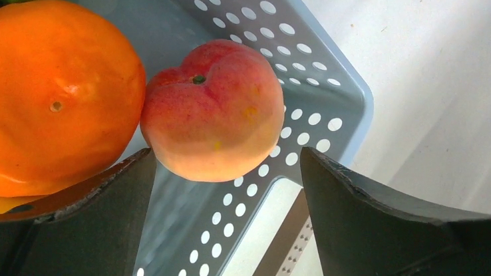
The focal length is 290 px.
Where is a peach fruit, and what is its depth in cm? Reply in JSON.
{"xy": [215, 110], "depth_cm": 12.8}
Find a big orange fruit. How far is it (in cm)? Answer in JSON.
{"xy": [32, 92], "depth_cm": 10.3}
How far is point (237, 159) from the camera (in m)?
0.134
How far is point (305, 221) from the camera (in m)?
0.152
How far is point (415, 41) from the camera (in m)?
0.314
